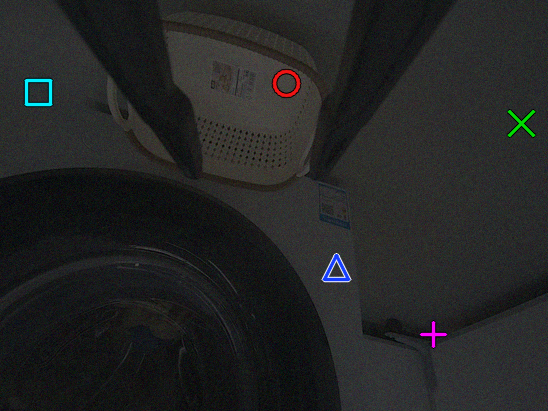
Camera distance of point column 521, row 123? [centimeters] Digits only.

49.8

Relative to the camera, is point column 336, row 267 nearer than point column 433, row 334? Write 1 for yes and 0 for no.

1

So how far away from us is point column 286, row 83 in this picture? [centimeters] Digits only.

47.9

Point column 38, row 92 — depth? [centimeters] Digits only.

53.0

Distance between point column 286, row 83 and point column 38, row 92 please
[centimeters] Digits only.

50.5

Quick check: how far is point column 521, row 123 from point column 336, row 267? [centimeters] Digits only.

41.3

